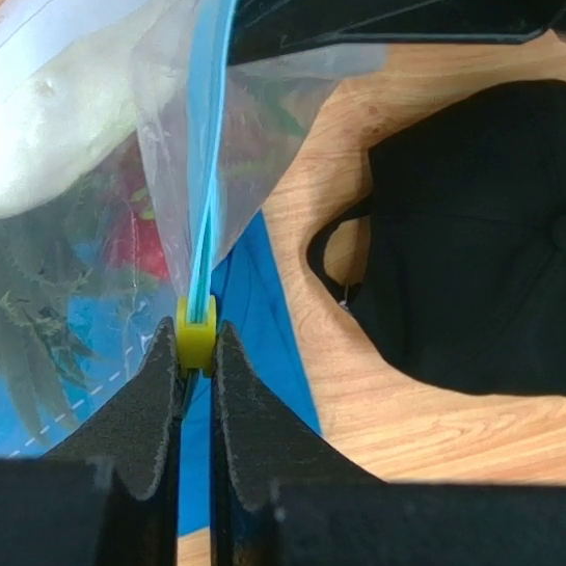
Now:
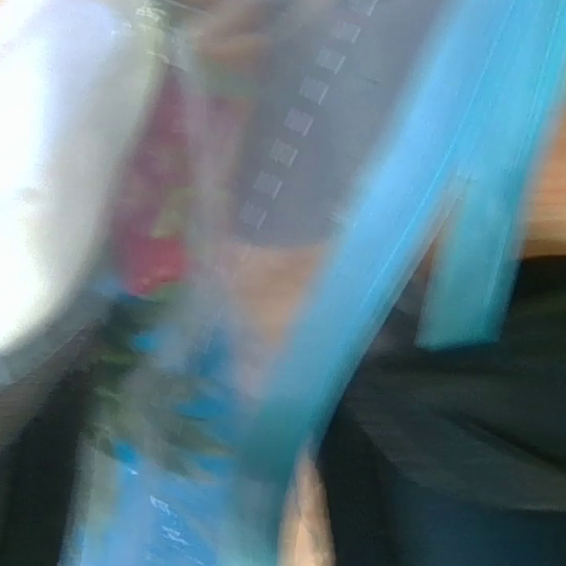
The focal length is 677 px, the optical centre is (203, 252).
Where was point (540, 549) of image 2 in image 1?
on the gripper
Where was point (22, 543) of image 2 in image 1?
on the gripper
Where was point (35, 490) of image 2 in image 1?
on the gripper
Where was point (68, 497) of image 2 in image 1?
on the gripper
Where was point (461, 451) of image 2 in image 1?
on the gripper
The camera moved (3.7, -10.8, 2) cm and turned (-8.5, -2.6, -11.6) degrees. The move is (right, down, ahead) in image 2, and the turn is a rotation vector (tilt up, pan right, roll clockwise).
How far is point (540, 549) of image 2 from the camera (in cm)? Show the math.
Match in image 1: it moves with the camera, so can't triangulate
Depth by eye ≈ 4.7 cm
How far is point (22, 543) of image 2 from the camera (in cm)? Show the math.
Match in image 1: it moves with the camera, so can't triangulate
Depth by eye ≈ 8.3 cm
